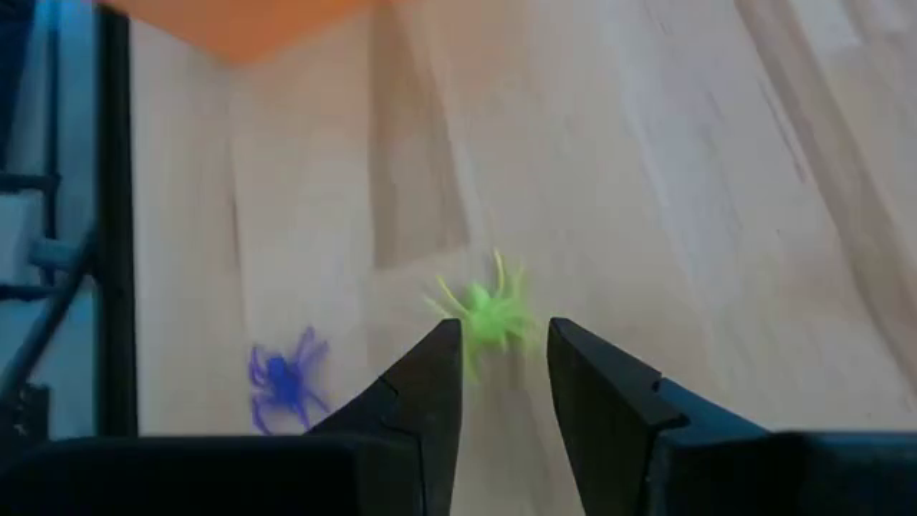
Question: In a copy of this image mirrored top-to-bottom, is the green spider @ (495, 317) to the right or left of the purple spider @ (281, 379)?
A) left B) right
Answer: B

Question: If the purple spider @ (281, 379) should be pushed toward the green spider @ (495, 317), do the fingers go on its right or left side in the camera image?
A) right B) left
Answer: B

